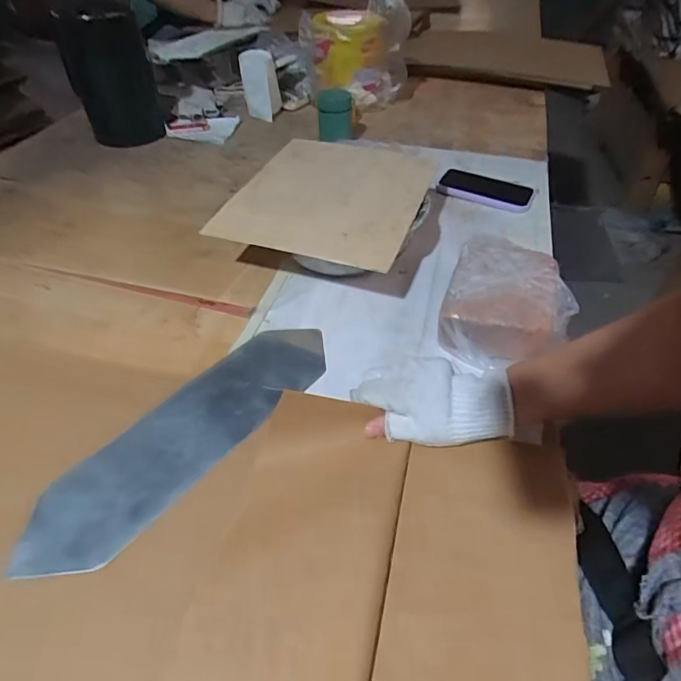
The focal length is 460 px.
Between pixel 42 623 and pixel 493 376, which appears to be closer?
pixel 42 623

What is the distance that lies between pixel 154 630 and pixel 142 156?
34.86 inches

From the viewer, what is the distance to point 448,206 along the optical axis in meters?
0.744

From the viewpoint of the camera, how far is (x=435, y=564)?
1.171 ft

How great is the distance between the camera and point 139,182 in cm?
84.5

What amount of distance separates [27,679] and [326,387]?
32.0cm

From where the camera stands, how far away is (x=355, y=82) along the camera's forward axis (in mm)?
989

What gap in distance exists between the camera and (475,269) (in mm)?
536

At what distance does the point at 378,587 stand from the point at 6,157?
3.442 ft

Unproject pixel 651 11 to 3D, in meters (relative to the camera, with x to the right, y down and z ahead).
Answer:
(1.004, -1.063, 1.488)

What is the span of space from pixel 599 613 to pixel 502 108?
3.476 feet

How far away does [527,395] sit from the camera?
1.300 ft

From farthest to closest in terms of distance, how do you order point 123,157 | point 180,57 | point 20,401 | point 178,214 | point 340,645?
point 180,57, point 123,157, point 178,214, point 20,401, point 340,645

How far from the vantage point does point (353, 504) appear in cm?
38.8

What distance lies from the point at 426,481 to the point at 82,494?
0.300m

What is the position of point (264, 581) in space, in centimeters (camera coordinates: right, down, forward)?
(-5.5, 17.6, 33.7)

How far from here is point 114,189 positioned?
826 millimetres

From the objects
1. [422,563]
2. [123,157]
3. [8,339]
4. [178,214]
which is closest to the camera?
[422,563]

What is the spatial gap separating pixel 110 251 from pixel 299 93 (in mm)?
744

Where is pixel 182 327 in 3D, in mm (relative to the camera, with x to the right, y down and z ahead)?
(-195, -16, 569)

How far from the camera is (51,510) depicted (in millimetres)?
395

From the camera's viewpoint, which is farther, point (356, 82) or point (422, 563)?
point (356, 82)

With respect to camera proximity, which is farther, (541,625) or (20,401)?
(20,401)
